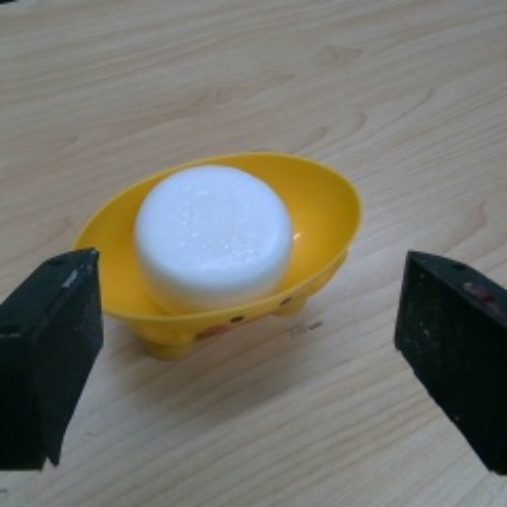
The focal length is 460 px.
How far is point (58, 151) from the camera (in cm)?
28.7
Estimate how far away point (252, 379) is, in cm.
21.3
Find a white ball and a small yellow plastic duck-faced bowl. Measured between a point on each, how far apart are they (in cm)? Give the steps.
White ball: at (212, 235), depth ≈ 17.8 cm
Small yellow plastic duck-faced bowl: at (315, 191), depth ≈ 21.5 cm
Difference across the image ≈ 5.4 cm
Depth difference = 21.5 − 17.8 = 3.7 cm
Total distance = √(difference across the image² + depth difference²) = √(5.4² + 3.7²) = 6.5 cm
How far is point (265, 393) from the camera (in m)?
0.209
